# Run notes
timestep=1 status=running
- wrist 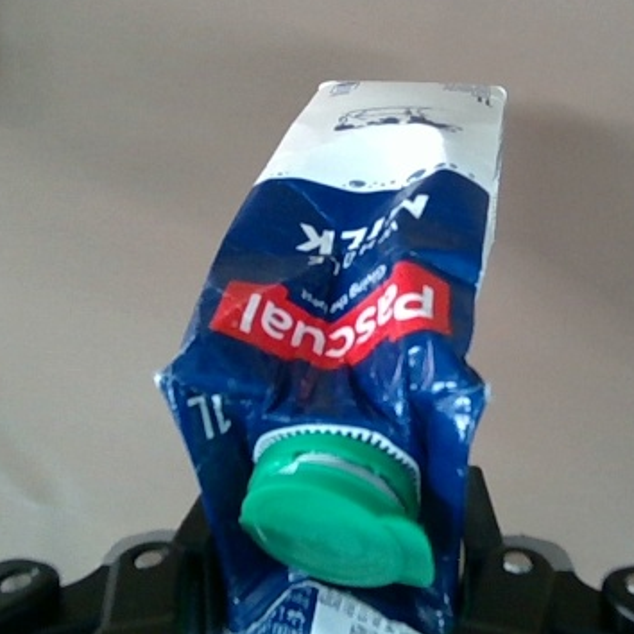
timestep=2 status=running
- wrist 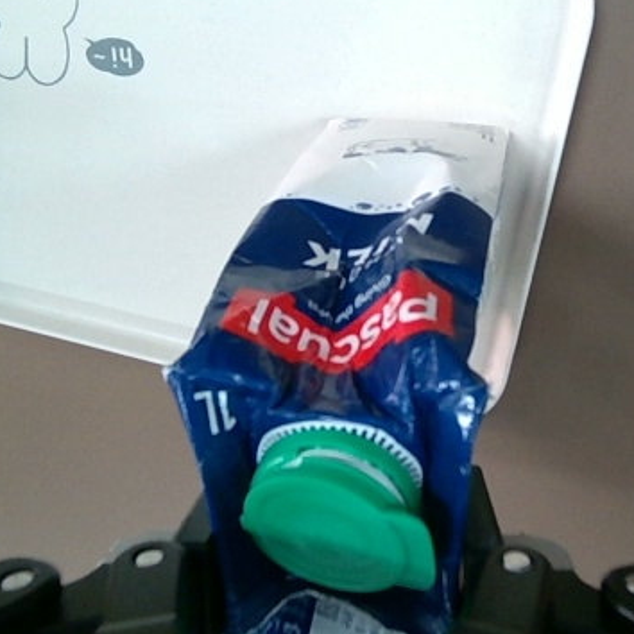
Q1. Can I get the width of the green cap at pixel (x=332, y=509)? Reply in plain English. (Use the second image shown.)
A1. In reality, the green cap at pixel (x=332, y=509) is 2.9 cm wide.

